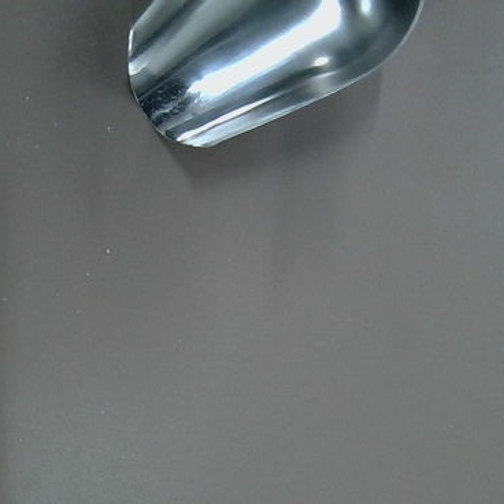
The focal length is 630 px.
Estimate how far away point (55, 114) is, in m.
0.329
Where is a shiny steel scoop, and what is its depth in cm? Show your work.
Position in the image: (267, 62)
Edges: (128, 73), (370, 73)
Size in pixels = 370 - 128 = 242 px
True size ~ 11.9 cm
Depth = focal length * true size / size in pixels = 630 * 11.9 / 242 = 31.0 cm
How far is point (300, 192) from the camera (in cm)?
34.4
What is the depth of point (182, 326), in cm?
34.5
